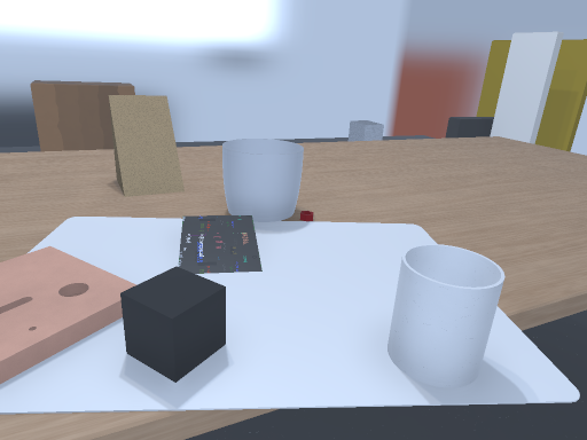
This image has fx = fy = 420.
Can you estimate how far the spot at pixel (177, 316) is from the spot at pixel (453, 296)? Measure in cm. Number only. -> 19.0
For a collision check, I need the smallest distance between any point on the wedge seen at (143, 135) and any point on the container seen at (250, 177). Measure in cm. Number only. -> 10.5
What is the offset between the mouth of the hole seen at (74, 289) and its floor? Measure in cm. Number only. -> 1.1
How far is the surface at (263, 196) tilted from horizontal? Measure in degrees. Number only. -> 84
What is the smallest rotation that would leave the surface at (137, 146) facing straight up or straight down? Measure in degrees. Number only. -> 54
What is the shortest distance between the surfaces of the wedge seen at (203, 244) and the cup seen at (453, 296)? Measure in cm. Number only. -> 16.4
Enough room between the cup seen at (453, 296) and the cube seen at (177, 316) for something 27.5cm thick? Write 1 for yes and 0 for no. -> 0
